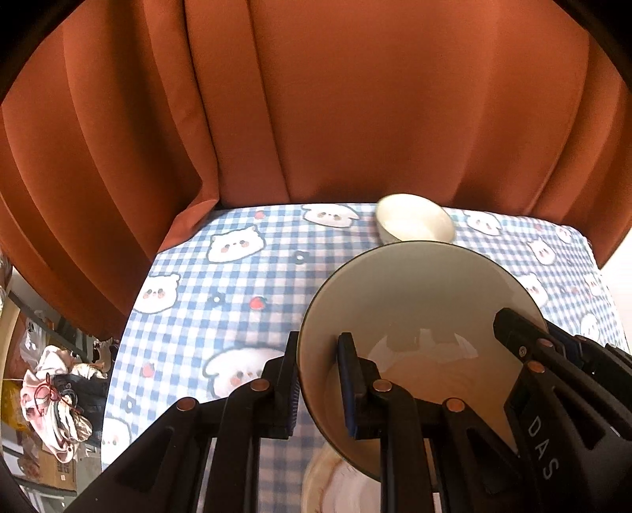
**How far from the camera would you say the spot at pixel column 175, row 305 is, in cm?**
32.9 cm

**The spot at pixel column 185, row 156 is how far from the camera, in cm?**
36.0 cm

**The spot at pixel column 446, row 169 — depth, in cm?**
39.0 cm

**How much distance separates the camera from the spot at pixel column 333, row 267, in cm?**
37.0 cm

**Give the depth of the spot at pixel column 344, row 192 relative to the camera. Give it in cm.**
45.3 cm

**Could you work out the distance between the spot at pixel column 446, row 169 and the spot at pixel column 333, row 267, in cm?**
29.6 cm

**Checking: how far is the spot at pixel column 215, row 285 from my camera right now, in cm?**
35.2 cm

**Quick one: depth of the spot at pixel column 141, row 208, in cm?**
38.0 cm

